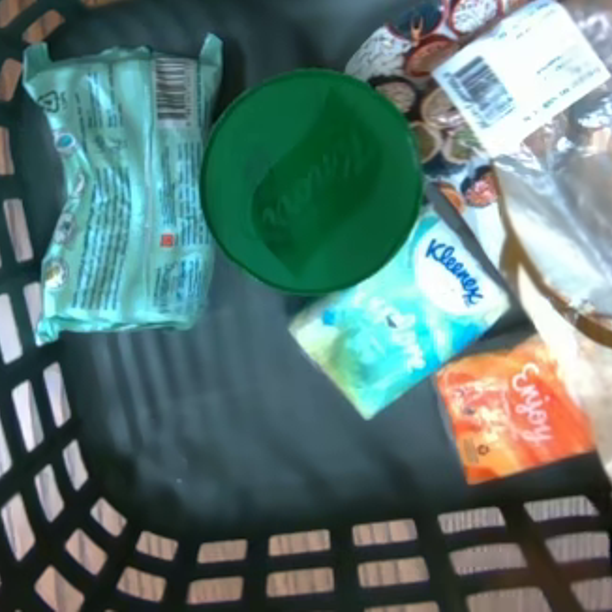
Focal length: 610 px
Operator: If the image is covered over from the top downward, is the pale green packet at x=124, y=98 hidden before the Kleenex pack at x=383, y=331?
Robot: yes
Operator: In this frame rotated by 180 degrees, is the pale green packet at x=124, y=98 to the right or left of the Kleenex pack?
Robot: right
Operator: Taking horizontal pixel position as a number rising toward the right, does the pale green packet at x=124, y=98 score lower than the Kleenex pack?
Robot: yes
